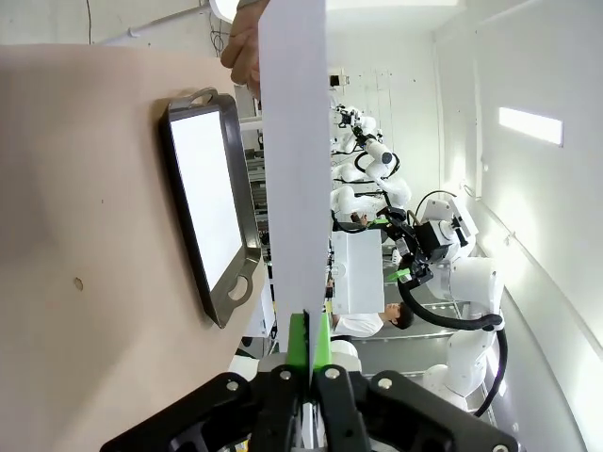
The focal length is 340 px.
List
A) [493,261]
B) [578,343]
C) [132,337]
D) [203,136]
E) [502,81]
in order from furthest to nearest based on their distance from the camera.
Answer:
[502,81] → [578,343] → [493,261] → [203,136] → [132,337]

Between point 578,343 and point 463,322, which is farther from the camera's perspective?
point 578,343

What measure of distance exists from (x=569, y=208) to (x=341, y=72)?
12.332 ft

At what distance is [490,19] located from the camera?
2.575m

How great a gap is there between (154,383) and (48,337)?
195 millimetres

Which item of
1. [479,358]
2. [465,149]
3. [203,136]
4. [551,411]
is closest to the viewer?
[203,136]

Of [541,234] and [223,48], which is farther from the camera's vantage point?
[223,48]

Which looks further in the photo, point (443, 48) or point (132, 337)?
point (443, 48)

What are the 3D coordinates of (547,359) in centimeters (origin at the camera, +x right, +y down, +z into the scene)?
(208.5, 109.6, 216.5)

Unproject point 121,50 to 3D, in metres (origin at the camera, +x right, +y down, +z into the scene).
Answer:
(-0.225, -0.225, 0.346)

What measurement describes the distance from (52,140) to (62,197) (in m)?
0.056

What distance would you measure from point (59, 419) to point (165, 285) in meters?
0.250

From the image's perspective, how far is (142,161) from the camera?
409mm

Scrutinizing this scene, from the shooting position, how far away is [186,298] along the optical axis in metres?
0.509

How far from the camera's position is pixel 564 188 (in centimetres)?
198.7

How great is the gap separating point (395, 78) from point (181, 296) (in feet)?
16.800

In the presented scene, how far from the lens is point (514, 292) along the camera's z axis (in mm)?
2888

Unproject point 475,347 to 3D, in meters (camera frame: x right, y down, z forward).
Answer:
(0.426, 0.286, 0.715)

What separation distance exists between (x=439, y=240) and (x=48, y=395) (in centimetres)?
62.4

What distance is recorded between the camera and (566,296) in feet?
6.534

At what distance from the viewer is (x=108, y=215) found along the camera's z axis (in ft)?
1.123

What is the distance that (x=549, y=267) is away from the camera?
7.413ft

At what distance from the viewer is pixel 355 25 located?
13.802 feet
